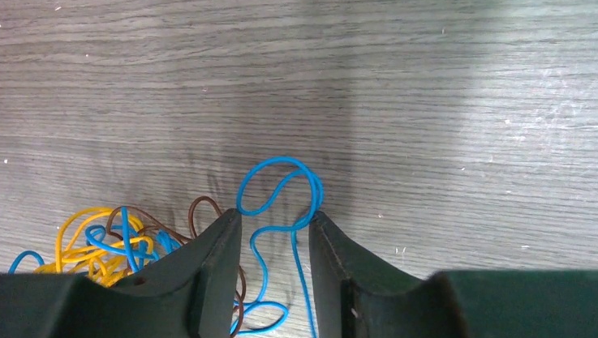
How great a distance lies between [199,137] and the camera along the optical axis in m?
0.151

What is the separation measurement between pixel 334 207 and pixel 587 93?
0.300 feet

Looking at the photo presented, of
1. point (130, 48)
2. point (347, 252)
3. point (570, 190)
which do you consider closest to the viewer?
point (347, 252)

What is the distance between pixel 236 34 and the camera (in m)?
0.133

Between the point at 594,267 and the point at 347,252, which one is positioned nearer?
the point at 347,252

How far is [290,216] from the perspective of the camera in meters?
0.153

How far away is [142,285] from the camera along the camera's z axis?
0.069 m

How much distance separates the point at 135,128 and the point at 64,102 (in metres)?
0.040

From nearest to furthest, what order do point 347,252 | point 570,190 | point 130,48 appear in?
point 347,252
point 570,190
point 130,48

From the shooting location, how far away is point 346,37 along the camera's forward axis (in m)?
0.125

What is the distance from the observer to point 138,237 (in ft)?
0.478

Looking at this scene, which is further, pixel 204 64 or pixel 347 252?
pixel 204 64

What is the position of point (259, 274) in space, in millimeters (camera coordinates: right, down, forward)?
(-19, 51, 168)

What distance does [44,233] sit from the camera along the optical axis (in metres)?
0.196

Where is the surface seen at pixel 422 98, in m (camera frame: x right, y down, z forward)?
(0.043, -0.025, 0.126)

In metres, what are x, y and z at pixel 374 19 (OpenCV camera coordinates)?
(0.025, -0.051, 0.121)

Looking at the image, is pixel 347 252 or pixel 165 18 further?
pixel 165 18

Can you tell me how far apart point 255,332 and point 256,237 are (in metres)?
0.057

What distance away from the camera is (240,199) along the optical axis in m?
0.154

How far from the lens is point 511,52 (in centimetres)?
11.5

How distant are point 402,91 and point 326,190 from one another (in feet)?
0.158

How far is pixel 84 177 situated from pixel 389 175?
0.150m

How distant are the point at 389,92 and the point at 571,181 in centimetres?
6.9
